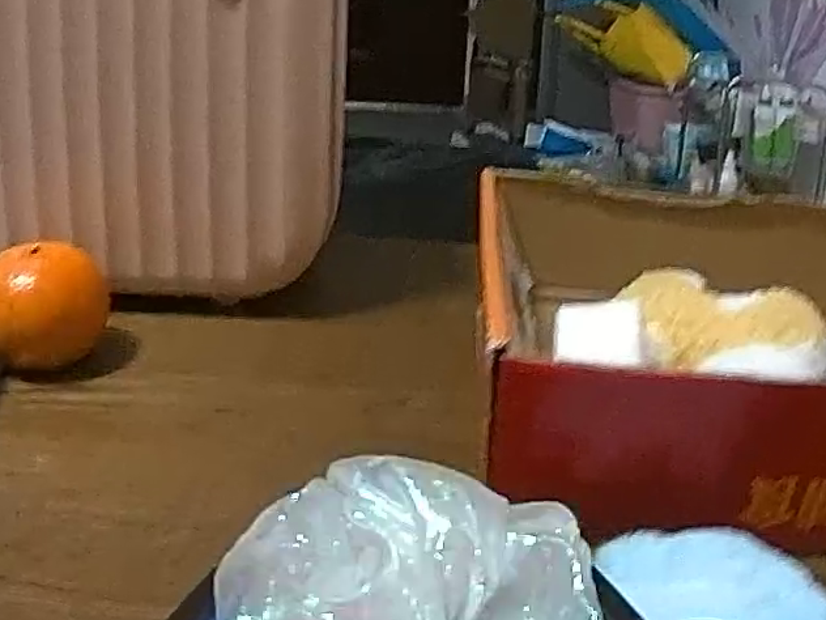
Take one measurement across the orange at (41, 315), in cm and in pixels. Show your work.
True size ≈ 5.8 cm
Opposite edges: (41, 242), (41, 372)
Size in the image = 372 - 242 = 130 px
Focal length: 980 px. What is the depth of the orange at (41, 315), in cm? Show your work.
Distance = focal length * true size / size in the image = 980 * 5.8 / 130 = 43.7 cm
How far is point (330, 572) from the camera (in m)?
0.12
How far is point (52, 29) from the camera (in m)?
0.42
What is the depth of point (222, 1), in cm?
42.0
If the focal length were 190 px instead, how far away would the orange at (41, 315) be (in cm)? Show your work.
Distance = focal length * true size / size in the image = 190 * 5.8 / 130 = 8.5 cm
